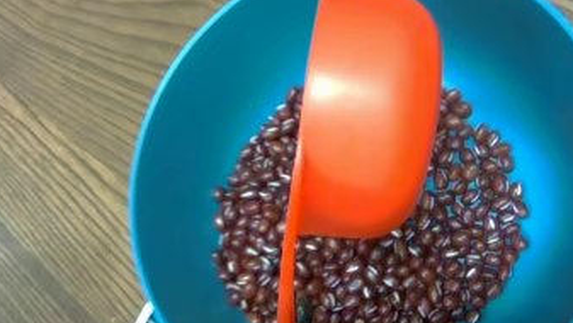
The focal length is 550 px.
What's the distance between pixel (383, 55) and pixel (237, 181)? (in inches) No need to be exact. Don't use digits.
=> Six inches
Please give distance of pixel (79, 121) from pixel (509, 135). (in inches) No need to be exact. Don't use digits.
=> Eleven inches
what depth is pixel (551, 60) at
(in inches) No need to be exact. Don't use digits.
=> Seven inches
Please estimate how far pixel (551, 60) lies from pixel (556, 294). (in inches) No need to be exact. Don't use digits.
=> Three inches
What's the camera depth reading for pixel (509, 135)? (in inches) No need to be exact. Don't use digits.
=> Nine inches
How far away from the viewer does pixel (390, 43) sit? (in inches) No need to be exact. Don't use digits.
=> Five inches
